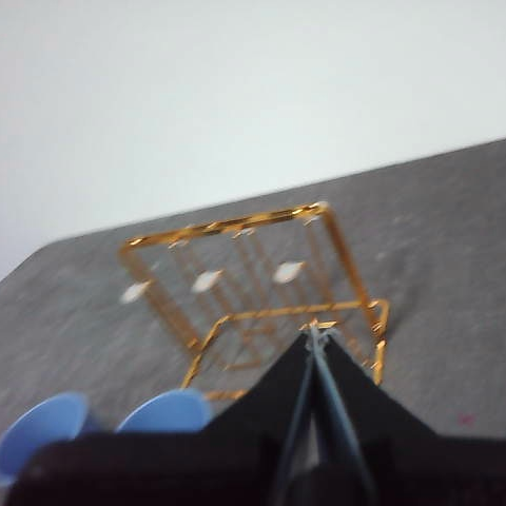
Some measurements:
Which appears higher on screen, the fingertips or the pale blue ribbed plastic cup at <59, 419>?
The fingertips

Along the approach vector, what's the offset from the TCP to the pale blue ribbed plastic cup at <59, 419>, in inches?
8.9in

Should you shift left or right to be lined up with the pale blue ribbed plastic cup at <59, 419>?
Left

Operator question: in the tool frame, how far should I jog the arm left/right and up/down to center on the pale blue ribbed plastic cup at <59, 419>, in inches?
Left: 9.1in, down: 8.7in

